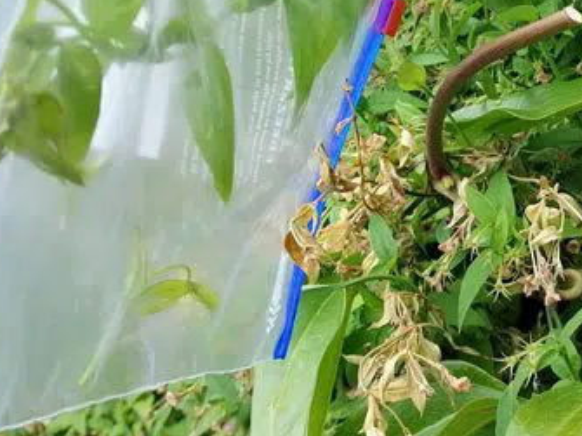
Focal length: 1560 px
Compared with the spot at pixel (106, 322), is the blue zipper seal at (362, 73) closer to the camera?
nope
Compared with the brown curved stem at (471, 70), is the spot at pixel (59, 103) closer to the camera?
yep
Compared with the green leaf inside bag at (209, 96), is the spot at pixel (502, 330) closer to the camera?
nope
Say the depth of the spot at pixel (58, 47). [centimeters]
60.4 centimeters
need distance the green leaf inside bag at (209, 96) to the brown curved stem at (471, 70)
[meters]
0.152 meters
